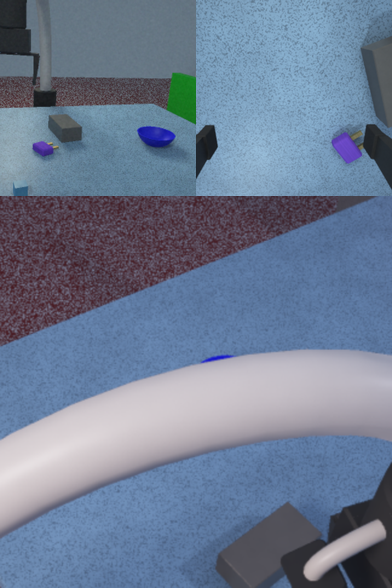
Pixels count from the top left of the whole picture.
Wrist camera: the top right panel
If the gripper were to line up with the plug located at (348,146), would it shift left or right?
right
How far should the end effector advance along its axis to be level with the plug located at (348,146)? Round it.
11 centimeters
